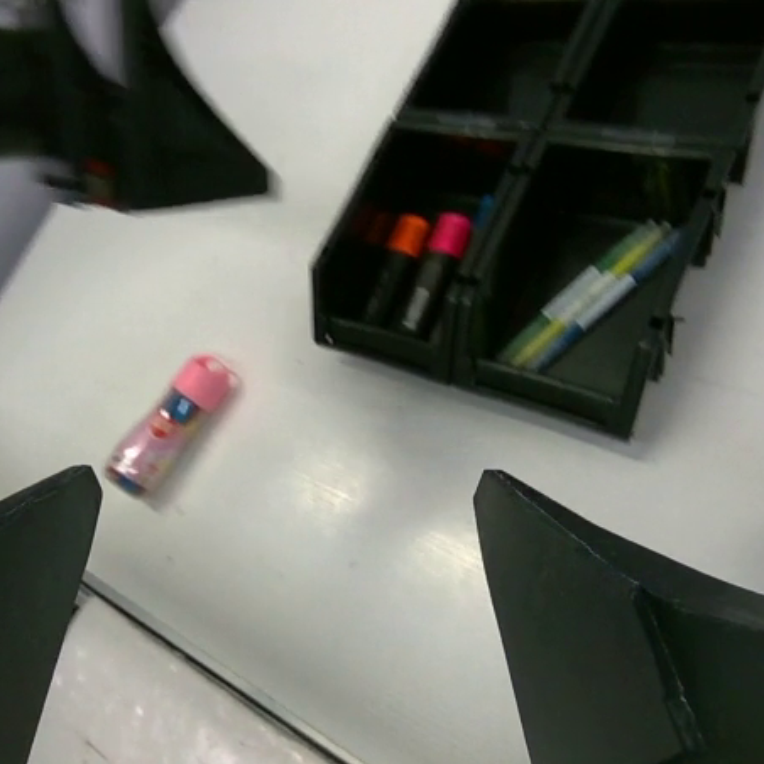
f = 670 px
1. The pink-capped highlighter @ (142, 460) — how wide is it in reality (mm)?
Probably around 38 mm.
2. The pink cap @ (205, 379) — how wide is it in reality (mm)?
Probably around 44 mm.
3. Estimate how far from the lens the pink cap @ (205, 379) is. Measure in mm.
Close to 555 mm.
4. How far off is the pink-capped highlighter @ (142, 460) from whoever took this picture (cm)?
54.2 cm, roughly.
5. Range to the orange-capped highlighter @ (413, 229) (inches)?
Estimated at 21.2 in.
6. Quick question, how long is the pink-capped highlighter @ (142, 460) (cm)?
About 13.1 cm, I think.
